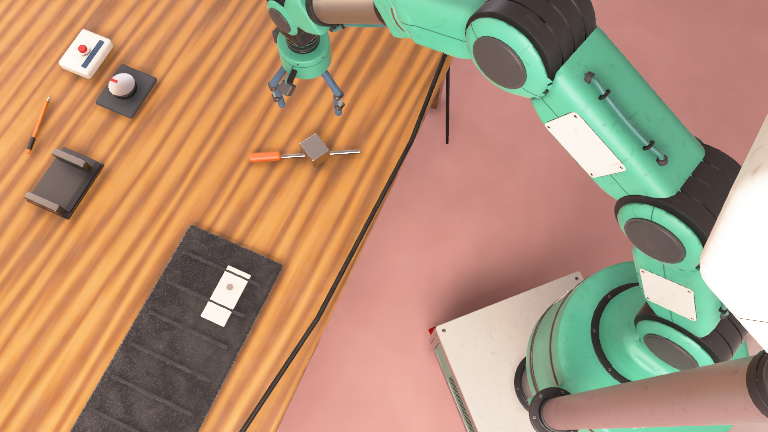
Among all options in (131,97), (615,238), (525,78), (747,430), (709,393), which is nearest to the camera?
(709,393)

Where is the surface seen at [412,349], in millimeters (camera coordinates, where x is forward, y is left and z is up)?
(2107, -98, -459)

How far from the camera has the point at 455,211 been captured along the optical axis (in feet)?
7.477

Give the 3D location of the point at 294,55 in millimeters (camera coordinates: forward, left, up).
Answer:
(1145, 167, 300)

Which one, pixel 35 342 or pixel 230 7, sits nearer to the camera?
pixel 35 342

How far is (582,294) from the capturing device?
3.672 feet

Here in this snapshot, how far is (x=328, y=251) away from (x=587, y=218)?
1211mm

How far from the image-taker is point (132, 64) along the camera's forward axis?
162.2 cm

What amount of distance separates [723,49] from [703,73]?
0.508 ft

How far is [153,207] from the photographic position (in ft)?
4.878

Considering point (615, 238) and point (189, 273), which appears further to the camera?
point (615, 238)

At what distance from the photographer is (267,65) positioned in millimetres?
1625

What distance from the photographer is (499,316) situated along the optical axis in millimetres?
1827

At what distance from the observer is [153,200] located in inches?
58.78

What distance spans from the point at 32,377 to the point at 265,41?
0.990 m

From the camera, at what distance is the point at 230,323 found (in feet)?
4.514

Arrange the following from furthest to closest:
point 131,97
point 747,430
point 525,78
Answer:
point 747,430, point 131,97, point 525,78

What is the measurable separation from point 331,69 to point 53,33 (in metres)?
0.761

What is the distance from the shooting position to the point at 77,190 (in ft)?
4.865

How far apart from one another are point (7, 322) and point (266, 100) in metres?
0.797

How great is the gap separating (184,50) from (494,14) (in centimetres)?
120.9

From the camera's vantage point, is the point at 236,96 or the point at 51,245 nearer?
the point at 51,245

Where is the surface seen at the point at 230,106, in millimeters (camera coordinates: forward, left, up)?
(1582, 397, 283)
